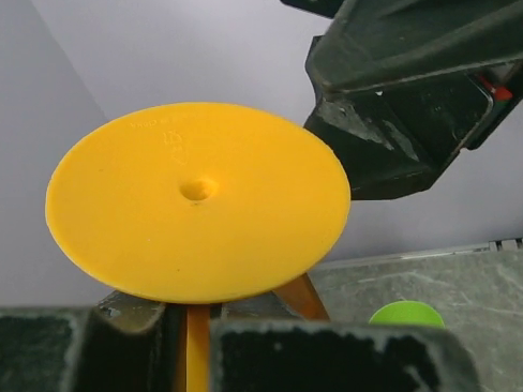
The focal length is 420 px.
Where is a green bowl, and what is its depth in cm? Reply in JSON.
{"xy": [400, 313], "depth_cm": 49.4}
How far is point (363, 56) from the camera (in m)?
0.116
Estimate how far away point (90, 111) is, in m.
0.836
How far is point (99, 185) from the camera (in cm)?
10.3
